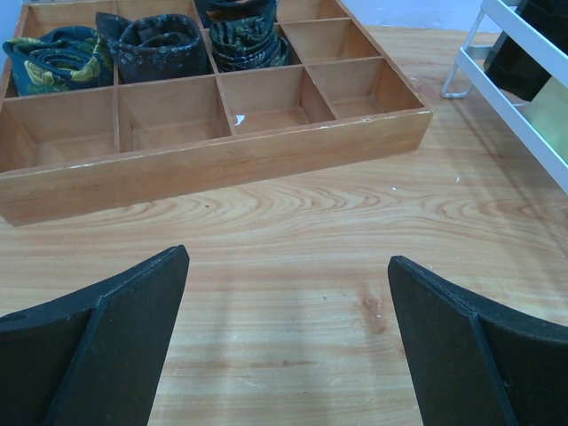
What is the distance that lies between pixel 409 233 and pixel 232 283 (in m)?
0.14

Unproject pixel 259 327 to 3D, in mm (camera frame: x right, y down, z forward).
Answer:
(-19, 72, 223)

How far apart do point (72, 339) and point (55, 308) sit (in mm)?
13

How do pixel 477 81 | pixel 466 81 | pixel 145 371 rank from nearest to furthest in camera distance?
1. pixel 145 371
2. pixel 477 81
3. pixel 466 81

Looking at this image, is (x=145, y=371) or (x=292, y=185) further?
(x=292, y=185)

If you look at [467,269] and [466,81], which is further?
[466,81]

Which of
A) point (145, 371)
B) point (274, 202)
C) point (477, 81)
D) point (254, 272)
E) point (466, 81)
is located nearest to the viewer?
point (145, 371)

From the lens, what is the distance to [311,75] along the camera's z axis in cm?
31.5

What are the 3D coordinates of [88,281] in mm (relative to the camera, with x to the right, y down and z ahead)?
(-137, 45, 234)

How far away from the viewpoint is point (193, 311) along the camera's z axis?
22.6cm

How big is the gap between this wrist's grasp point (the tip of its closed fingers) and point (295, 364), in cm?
9.4

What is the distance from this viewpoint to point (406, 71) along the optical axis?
42.0 cm

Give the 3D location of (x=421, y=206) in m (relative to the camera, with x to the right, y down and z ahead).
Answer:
(0.111, -0.008, 0.291)

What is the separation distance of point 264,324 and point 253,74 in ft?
0.71

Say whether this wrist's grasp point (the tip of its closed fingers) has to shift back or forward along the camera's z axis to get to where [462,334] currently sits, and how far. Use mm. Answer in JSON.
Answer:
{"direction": "back", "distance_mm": 63}

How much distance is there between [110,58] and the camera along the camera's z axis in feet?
0.97

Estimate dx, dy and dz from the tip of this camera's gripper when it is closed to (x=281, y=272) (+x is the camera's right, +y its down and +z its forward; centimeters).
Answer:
(-0.5, 2.2, 9.7)

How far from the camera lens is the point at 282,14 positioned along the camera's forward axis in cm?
43.2

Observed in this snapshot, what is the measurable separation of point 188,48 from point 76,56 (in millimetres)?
105

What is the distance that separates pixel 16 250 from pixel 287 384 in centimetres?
21.2

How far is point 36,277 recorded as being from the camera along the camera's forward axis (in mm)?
233

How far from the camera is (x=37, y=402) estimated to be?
2.58 inches

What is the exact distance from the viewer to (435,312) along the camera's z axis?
0.335 feet

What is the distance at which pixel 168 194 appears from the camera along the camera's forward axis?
0.28m

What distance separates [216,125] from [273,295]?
0.585 ft

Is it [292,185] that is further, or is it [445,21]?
[445,21]

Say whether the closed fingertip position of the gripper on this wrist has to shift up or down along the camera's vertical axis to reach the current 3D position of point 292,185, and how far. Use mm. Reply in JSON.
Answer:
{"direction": "up", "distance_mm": 45}
